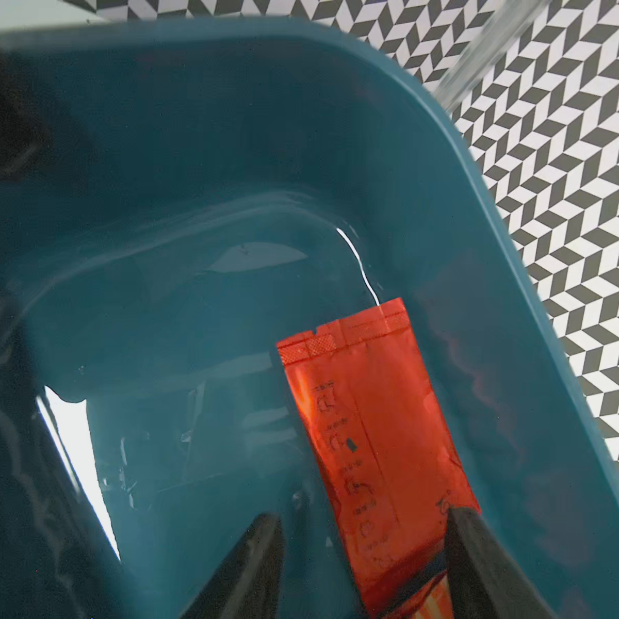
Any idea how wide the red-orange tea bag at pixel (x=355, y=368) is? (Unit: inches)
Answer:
approx. 2.0 inches
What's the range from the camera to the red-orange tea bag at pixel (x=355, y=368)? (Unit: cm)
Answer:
approx. 13.4 centimetres
